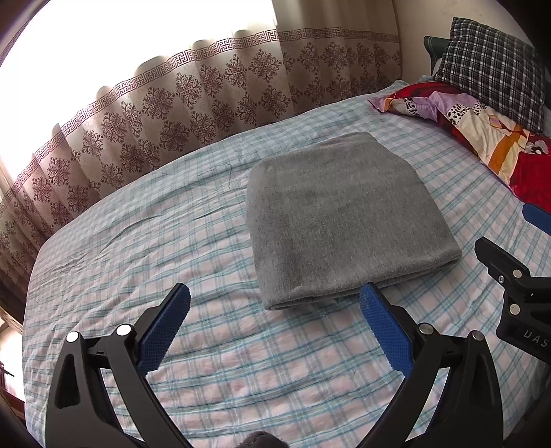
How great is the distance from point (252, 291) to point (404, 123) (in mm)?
527

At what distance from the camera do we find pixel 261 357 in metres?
0.189

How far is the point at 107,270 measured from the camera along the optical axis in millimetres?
317

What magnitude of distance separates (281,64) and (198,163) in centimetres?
49.8

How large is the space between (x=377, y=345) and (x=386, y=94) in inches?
26.17

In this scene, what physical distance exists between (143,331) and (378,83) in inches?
49.10

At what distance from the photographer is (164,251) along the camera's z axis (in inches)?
12.61

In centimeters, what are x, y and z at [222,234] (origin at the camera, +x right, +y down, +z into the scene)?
(-7.7, 1.2, 31.8)

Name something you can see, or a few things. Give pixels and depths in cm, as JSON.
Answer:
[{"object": "checked bedsheet", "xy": [138, 241], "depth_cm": 35.3}]

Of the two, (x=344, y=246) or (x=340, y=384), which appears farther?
(x=344, y=246)

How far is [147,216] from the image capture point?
39.8 centimetres

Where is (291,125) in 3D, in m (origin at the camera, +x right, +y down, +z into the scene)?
(0.047, -0.265, 0.510)

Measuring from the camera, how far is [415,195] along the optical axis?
0.727 ft

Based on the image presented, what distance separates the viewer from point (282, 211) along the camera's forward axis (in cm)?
24.9

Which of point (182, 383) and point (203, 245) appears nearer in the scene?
point (182, 383)

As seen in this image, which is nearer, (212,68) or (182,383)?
(182,383)

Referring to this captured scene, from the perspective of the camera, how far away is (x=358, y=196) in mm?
246

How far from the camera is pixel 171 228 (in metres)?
0.357
